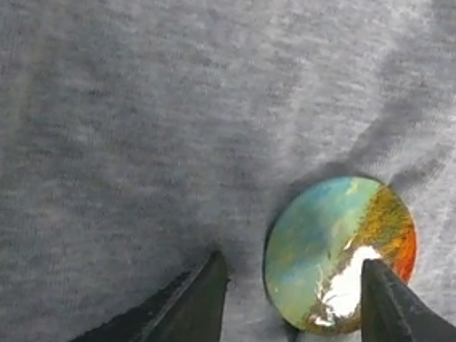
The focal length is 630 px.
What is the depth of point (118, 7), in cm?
11.8
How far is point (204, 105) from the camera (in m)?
0.136
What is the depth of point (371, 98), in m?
0.166
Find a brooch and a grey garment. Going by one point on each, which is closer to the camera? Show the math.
Brooch: pixel (341, 256), depth ≈ 16.3 cm
Grey garment: pixel (126, 18), depth ≈ 12.0 cm
Comparison: 12.0 < 16.3
Closer to the camera: grey garment
